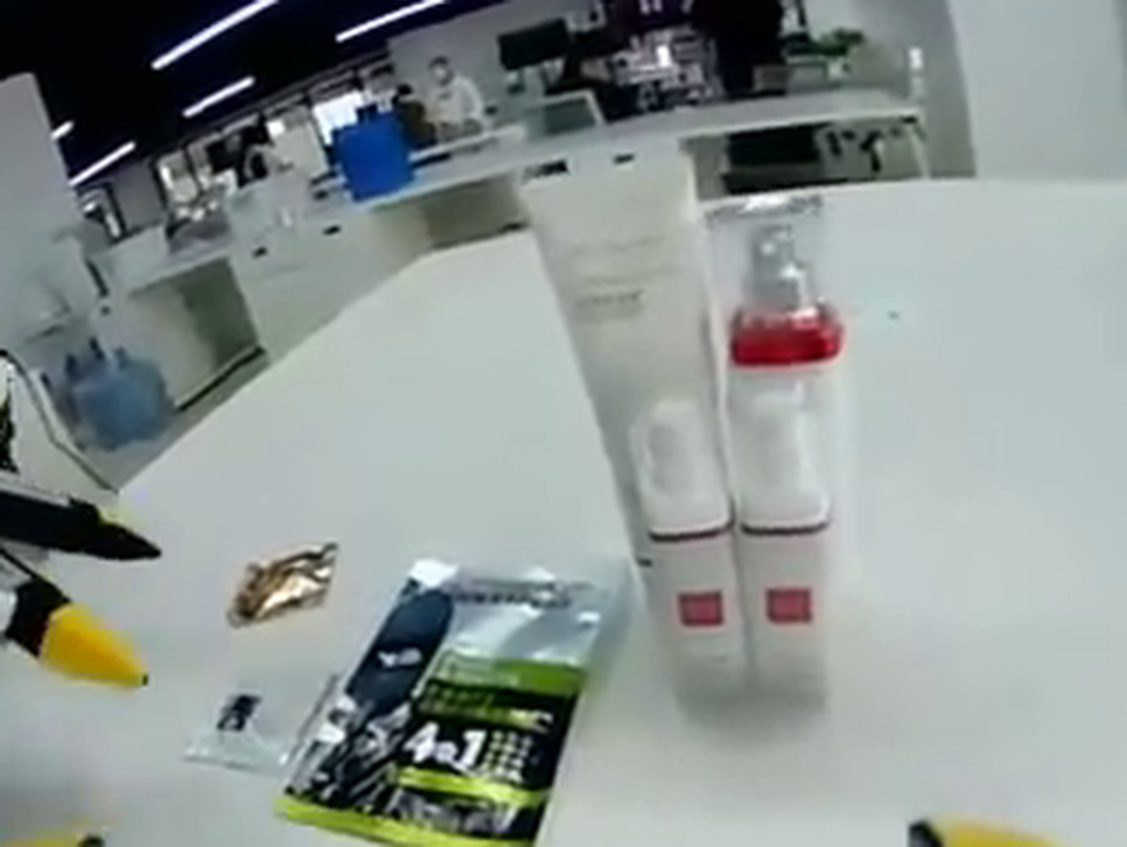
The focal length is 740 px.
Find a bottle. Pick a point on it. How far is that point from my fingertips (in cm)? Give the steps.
Where the fingertips would meet: pixel (565, 813), depth: about 12.8 cm
Bottle: pixel (677, 467), depth: about 21.2 cm
Ahead = object depth - fingertip depth = 21.2 - 12.8 = 8.4 cm
Right of the fingertips: about 4.0 cm
Down from the fingertips: about -6.9 cm
Total distance = sqrt(ahead^2 + right^2 + down^2) = sqrt(8.4^2 + 4.0^2 + (-6.9)^2) = 11.6 cm
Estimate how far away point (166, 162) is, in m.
4.926
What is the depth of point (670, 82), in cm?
400.2
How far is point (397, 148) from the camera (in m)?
2.777
